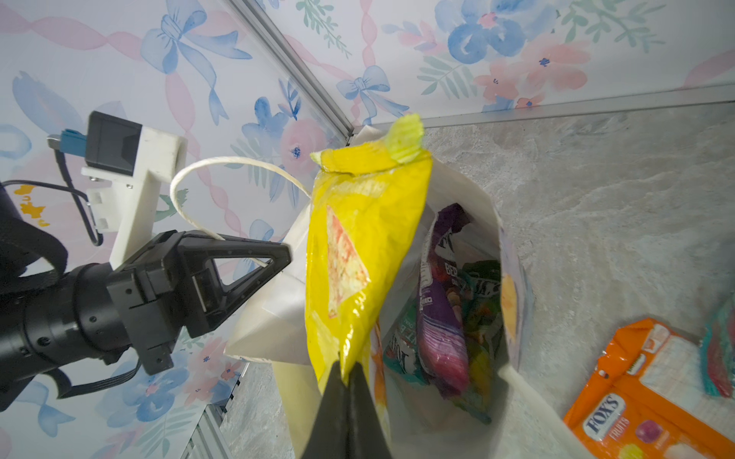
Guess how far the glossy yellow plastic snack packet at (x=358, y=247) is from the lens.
approximately 8.2 cm
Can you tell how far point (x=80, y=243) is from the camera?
approximately 39.3 cm
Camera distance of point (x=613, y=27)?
approximately 30.5 cm
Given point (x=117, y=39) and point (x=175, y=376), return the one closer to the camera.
point (x=117, y=39)
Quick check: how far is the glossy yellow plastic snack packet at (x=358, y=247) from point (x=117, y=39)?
approximately 54.7 cm
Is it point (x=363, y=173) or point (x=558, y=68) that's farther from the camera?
point (x=558, y=68)
